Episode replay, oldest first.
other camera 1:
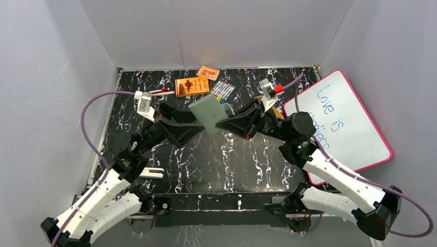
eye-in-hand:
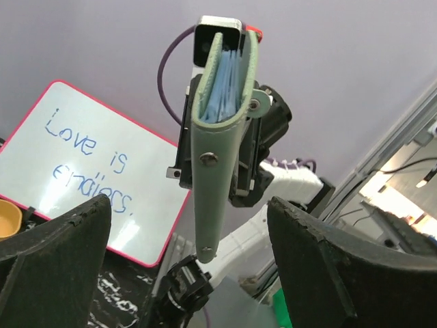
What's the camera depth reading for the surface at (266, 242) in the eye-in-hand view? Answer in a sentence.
The surface at (266, 242) in the eye-in-hand view has a depth from the camera of 0.588m.
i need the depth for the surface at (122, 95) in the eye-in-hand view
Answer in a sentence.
The distance from the camera to the surface at (122, 95) in the eye-in-hand view comes out to 0.752m.
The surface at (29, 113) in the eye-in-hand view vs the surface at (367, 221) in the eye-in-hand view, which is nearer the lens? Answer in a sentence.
Checking the surface at (29, 113) in the eye-in-hand view against the surface at (367, 221) in the eye-in-hand view, the one with less depth is the surface at (29, 113) in the eye-in-hand view.
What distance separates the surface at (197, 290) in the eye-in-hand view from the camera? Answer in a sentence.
The camera sees the surface at (197, 290) in the eye-in-hand view at a depth of 0.542m.
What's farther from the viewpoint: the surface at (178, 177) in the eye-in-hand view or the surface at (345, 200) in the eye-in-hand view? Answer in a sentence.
Between the surface at (178, 177) in the eye-in-hand view and the surface at (345, 200) in the eye-in-hand view, the more distant from the lens is the surface at (345, 200) in the eye-in-hand view.
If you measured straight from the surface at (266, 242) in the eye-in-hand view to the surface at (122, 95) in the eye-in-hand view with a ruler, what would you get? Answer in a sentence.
Between the surface at (266, 242) in the eye-in-hand view and the surface at (122, 95) in the eye-in-hand view, the distance is 0.505m.
